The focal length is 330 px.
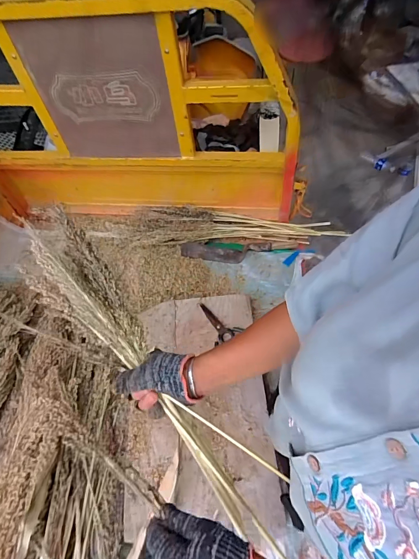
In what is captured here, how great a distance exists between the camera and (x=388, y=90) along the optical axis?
6.373ft

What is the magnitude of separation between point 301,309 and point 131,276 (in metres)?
0.686

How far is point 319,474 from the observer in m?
0.289

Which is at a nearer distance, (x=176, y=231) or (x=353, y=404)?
(x=353, y=404)

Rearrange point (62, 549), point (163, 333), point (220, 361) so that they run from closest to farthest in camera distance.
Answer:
point (220, 361) < point (62, 549) < point (163, 333)

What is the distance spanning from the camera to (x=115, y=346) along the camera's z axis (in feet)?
1.645

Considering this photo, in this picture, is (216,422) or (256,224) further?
(256,224)

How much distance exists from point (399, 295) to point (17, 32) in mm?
866

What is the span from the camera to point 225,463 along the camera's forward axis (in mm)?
692

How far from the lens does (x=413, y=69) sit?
4.295 ft

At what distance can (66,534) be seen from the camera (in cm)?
66.9

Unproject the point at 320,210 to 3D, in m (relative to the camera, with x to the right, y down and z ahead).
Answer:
(0.606, -0.384, 1.751)

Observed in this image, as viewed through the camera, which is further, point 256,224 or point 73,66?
point 256,224

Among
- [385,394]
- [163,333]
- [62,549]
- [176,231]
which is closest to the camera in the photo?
[385,394]

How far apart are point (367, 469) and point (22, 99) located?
98.4 centimetres

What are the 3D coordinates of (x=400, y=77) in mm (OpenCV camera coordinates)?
(830, -881, 1330)

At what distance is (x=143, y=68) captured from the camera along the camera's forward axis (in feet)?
2.291

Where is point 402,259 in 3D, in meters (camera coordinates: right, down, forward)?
(0.158, -0.018, 0.264)

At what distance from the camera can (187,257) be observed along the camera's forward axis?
1003 mm

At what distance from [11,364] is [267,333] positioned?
663 millimetres

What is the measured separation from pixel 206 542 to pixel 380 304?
31.4 centimetres

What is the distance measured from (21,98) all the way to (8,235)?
46.8 cm

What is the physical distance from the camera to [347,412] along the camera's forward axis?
274mm
